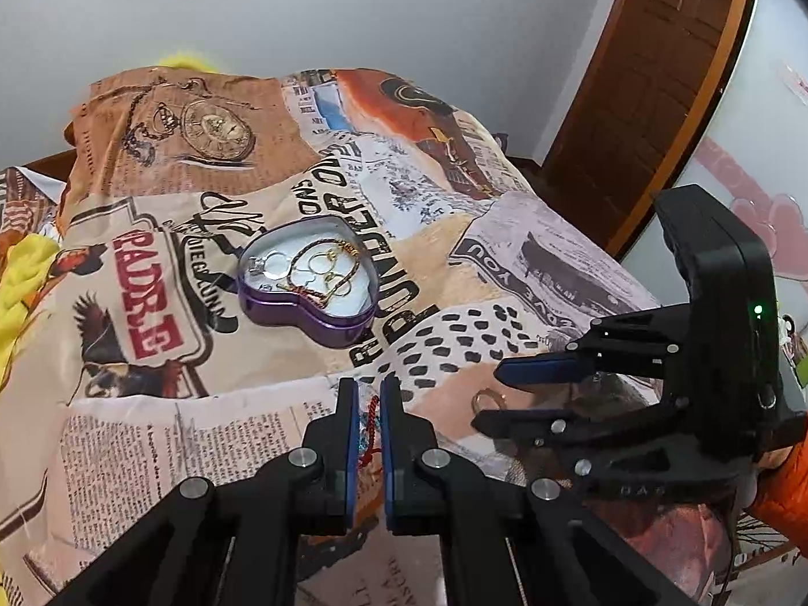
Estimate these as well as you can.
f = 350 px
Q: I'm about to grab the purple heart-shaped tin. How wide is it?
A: 0.104 m.
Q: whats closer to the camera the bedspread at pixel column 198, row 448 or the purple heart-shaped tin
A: The bedspread.
